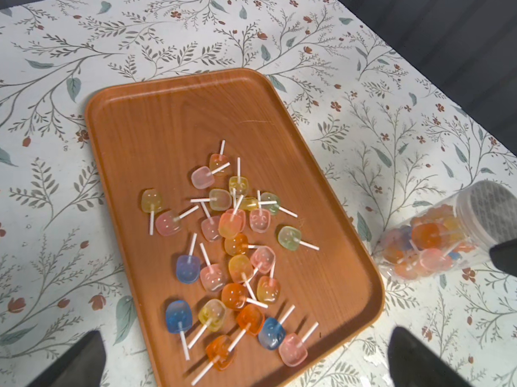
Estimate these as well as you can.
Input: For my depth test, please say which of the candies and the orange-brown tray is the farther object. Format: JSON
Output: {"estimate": "orange-brown tray"}
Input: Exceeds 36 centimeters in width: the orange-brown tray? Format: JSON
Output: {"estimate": false}
